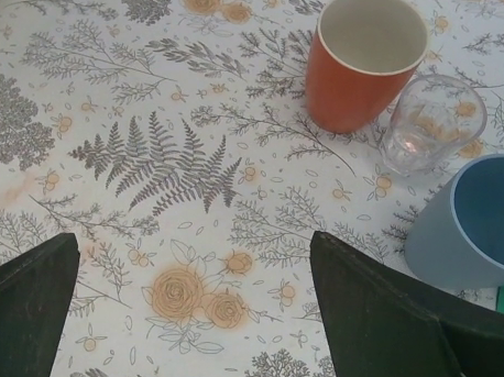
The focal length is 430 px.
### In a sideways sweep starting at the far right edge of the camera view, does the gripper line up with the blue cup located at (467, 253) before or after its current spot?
before

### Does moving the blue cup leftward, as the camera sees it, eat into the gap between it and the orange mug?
yes

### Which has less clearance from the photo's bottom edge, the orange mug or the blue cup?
the blue cup

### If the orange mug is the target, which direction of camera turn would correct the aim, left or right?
right

